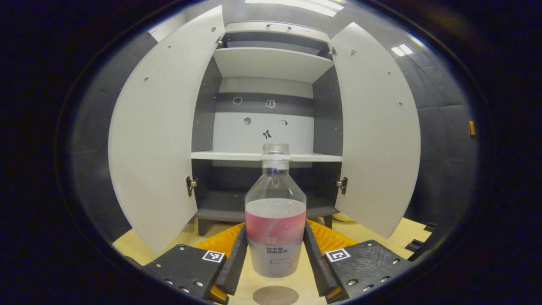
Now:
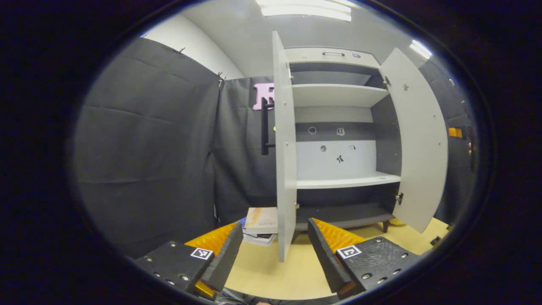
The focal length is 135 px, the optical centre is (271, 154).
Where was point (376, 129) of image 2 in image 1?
[316, 106]
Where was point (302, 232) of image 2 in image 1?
[217, 223]
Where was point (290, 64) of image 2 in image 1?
[226, 33]
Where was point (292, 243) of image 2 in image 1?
[200, 234]
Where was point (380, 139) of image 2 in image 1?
[319, 116]
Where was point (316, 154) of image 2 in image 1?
[238, 127]
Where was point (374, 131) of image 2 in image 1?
[313, 108]
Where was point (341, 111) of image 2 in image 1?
[275, 83]
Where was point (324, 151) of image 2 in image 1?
[249, 124]
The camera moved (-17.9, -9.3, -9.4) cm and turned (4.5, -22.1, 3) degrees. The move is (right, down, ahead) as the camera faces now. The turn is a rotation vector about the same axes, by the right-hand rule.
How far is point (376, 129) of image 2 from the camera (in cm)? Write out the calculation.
In image 1: (316, 106)
Lens distortion: too large to triangulate
Depth by eye ≈ 63.4 cm
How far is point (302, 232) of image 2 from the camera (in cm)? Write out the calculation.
In image 1: (217, 223)
Lens distortion: too large to triangulate
Depth by eye ≈ 56.2 cm
